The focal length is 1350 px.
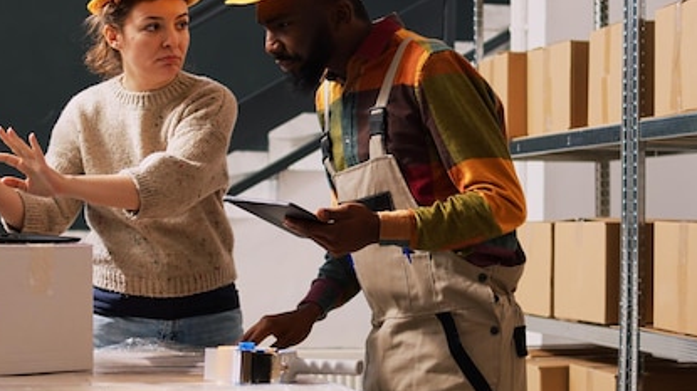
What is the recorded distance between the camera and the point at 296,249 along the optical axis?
5.56 metres

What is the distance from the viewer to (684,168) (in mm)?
5528

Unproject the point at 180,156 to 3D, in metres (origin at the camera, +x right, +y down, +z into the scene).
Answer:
(-0.31, -0.07, 2.52)

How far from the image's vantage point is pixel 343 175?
235 cm

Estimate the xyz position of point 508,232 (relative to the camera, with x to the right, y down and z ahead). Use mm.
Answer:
(254, 59, 2167)

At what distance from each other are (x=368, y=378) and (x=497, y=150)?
484 millimetres

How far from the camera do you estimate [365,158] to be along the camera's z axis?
228 cm

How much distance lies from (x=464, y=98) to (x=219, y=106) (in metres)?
0.66

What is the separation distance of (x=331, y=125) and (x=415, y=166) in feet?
0.83

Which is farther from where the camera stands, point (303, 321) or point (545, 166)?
point (545, 166)

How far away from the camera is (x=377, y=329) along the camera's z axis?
7.64 ft

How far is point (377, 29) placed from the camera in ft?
7.55

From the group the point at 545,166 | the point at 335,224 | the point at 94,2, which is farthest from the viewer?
the point at 545,166

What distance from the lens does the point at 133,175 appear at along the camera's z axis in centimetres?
243

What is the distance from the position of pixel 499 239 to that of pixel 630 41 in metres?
1.41

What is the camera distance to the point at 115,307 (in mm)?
2708

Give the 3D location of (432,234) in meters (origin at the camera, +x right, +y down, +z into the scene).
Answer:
(0.13, 0.06, 2.06)

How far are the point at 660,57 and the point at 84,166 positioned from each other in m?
1.48

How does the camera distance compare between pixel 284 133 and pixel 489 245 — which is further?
pixel 284 133

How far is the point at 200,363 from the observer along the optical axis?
2.28 m

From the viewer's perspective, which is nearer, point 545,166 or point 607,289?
point 607,289

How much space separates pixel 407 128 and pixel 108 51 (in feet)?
3.02

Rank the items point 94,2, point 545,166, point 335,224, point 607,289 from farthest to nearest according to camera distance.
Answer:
point 545,166, point 607,289, point 94,2, point 335,224
